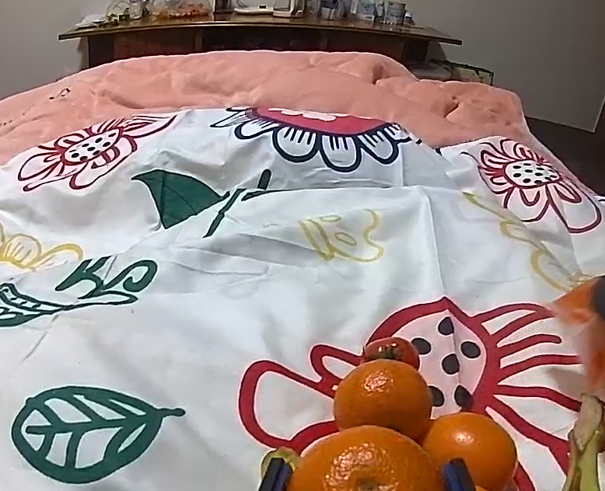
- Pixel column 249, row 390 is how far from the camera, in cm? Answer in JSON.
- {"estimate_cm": 19.7}
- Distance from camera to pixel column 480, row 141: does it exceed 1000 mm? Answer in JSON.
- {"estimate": false}
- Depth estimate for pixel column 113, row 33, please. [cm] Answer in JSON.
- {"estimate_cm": 211.9}
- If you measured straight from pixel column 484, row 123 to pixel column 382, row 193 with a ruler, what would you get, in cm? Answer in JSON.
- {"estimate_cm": 70.3}
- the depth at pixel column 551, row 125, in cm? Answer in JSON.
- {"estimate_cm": 319.6}
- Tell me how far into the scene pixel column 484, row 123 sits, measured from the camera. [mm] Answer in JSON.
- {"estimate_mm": 959}
